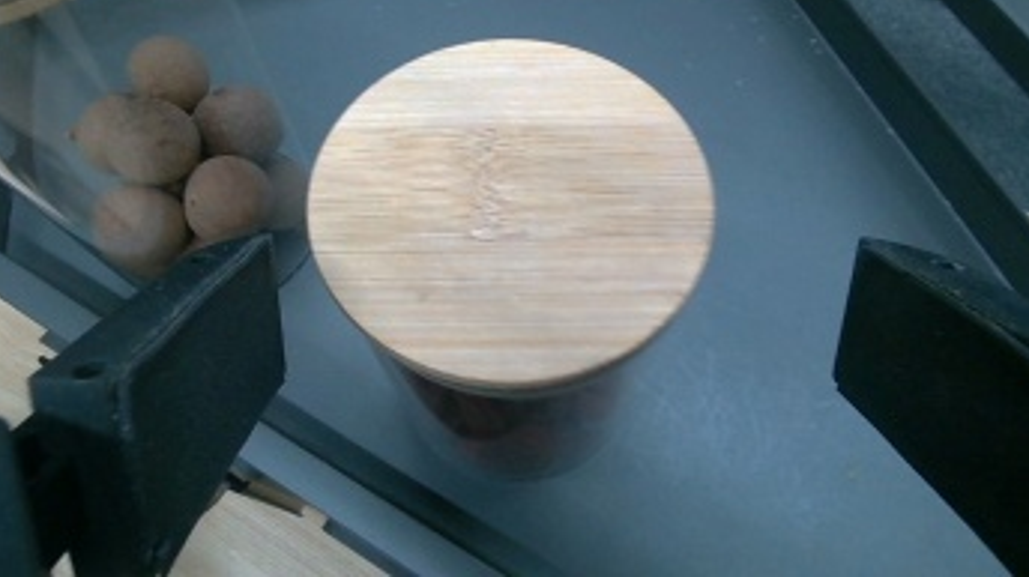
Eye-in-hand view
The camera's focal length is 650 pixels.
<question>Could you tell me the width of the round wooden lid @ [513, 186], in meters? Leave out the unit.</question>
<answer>0.065</answer>
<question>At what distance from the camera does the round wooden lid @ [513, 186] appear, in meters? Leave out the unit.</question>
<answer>0.109</answer>
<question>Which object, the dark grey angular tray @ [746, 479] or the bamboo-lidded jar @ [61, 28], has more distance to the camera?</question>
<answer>dark grey angular tray</answer>
